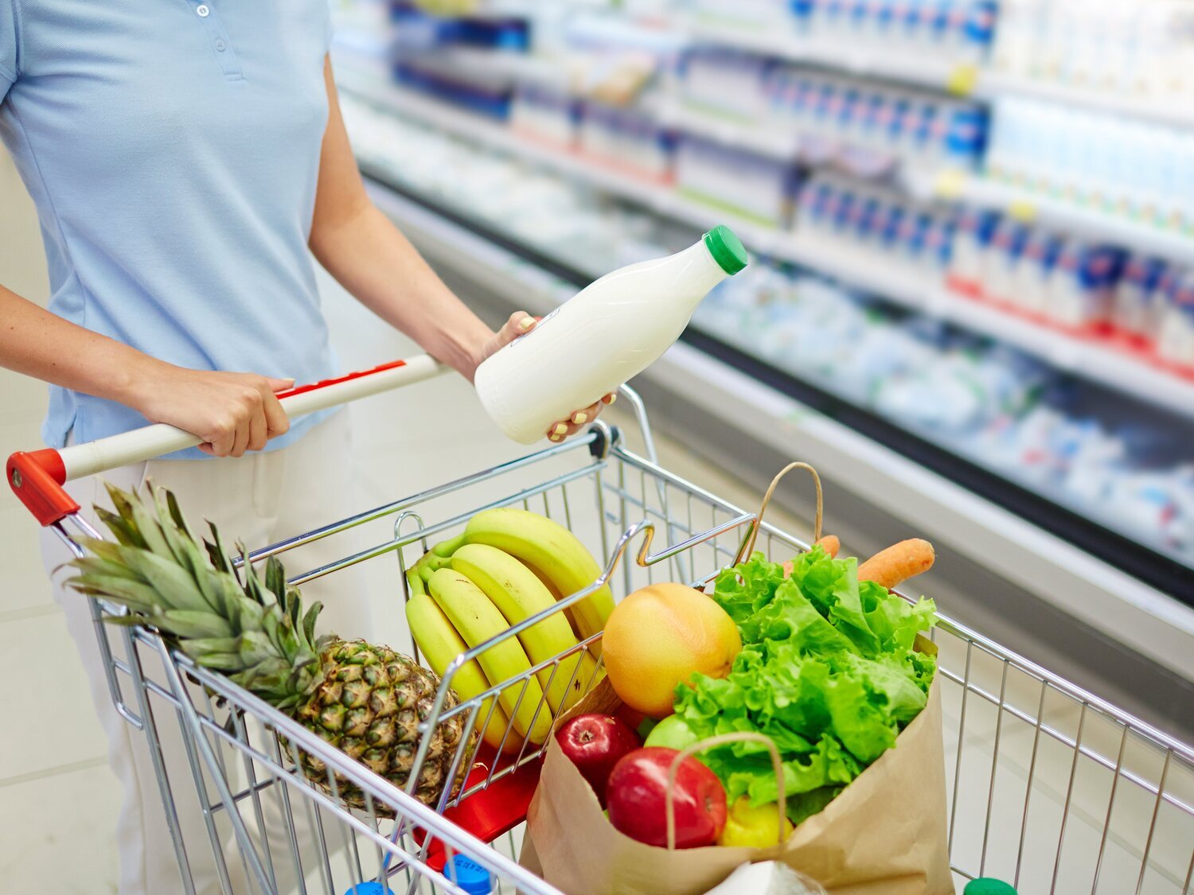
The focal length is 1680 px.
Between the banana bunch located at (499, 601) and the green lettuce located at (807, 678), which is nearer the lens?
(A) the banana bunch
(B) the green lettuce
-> B
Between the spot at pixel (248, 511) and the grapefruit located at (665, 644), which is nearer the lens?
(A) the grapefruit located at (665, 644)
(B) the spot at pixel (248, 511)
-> A
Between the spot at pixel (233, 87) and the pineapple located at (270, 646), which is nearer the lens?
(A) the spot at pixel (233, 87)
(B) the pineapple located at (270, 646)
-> B
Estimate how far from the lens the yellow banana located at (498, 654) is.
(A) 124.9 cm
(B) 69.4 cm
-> A
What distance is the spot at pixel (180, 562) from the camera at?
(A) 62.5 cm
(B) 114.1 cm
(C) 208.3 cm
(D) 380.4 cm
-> B
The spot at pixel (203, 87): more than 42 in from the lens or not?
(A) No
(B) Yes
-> B
